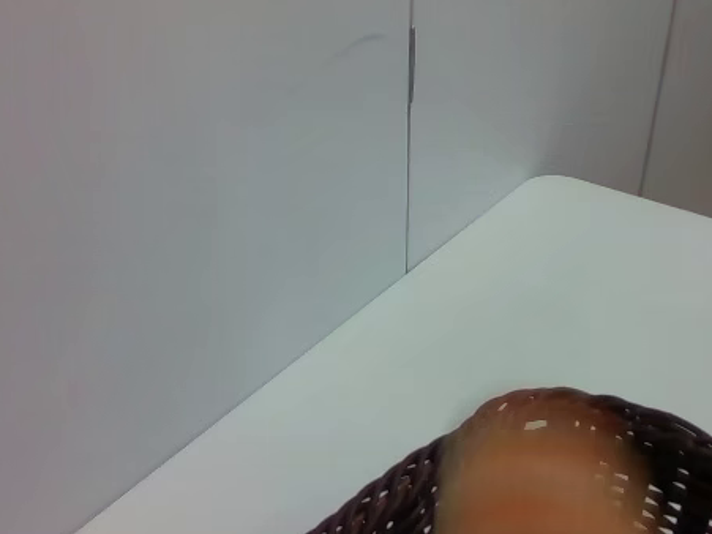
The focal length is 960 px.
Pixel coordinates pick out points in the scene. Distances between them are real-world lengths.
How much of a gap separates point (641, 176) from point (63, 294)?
72.3 cm

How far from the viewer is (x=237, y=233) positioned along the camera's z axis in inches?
18.70

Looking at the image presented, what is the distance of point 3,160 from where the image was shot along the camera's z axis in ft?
1.158

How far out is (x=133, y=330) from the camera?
43.5cm

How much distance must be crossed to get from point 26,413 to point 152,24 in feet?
0.544

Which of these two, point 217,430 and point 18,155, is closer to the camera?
point 18,155

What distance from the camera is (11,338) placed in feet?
1.249

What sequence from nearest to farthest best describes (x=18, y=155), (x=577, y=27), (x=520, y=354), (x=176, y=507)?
(x=18, y=155), (x=176, y=507), (x=520, y=354), (x=577, y=27)

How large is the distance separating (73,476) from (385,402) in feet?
0.559

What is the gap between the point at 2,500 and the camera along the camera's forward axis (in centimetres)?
40.2

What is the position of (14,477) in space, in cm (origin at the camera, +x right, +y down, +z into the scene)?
(-14.2, 8.8, 40.5)

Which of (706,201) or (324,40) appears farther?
(706,201)

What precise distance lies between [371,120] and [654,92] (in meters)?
0.488

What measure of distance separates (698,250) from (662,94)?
1.158ft

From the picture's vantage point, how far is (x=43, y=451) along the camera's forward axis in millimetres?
413

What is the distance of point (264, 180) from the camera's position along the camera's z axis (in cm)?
48.0

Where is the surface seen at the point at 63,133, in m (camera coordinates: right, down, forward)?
(-0.110, -0.050, 0.371)

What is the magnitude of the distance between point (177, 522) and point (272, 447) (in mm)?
64

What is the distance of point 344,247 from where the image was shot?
56.1 centimetres

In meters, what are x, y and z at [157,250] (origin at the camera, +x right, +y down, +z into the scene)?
(-0.089, -0.007, 0.432)

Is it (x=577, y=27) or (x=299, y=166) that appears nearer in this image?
(x=299, y=166)

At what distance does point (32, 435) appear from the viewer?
0.405 metres

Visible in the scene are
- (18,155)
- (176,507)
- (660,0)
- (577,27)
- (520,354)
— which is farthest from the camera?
(660,0)
